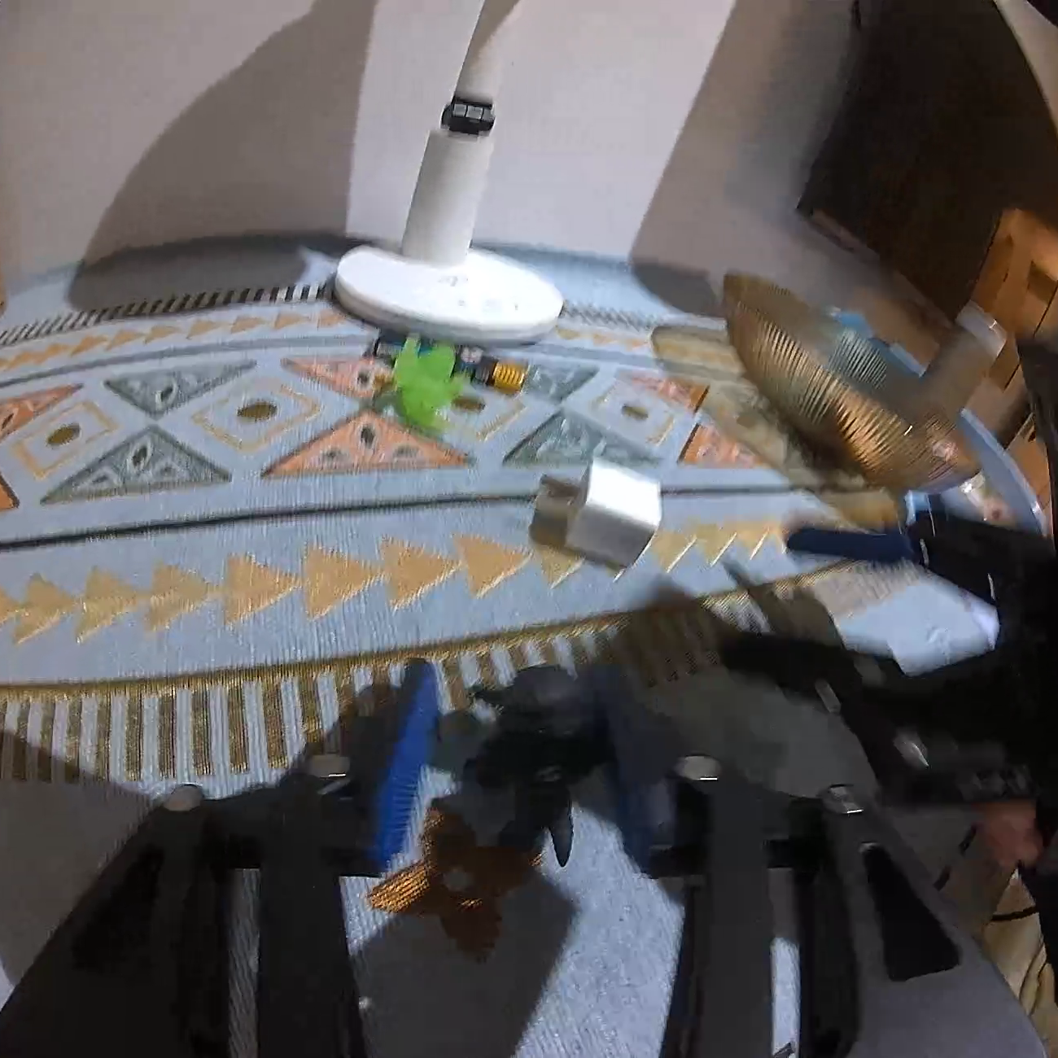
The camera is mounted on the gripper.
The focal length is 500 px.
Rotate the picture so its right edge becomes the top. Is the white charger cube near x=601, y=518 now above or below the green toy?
above

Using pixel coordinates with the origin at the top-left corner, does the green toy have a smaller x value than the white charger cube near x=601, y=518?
yes

